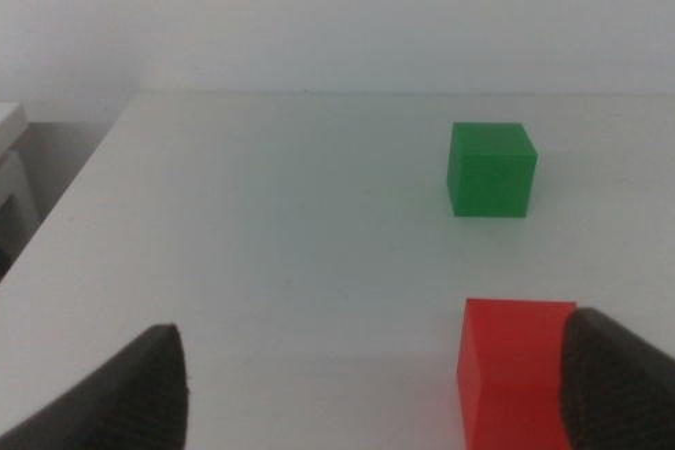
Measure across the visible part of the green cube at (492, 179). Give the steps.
Physical size: about 7.3 cm
Endpoints: (492, 122), (492, 217)
Size in the image = 217 - 122 = 95 px
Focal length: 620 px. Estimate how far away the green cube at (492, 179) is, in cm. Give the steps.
Depth = focal length * physical size / size in the image = 620 * 7.3 / 95 = 47.6 cm
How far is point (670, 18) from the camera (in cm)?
59.7
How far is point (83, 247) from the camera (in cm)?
41.6
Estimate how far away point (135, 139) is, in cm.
55.7
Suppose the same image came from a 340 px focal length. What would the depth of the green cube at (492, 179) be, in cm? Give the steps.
Depth = focal length * physical size / size in the image = 340 * 7.3 / 95 = 26.1 cm
